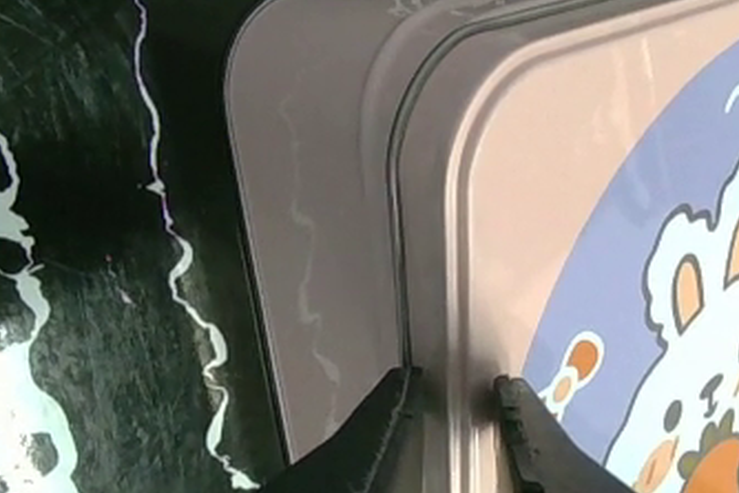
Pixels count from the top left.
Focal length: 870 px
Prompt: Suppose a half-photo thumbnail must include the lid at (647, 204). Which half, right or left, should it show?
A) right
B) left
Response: A

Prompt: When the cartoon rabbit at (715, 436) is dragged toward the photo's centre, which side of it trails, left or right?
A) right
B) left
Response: A

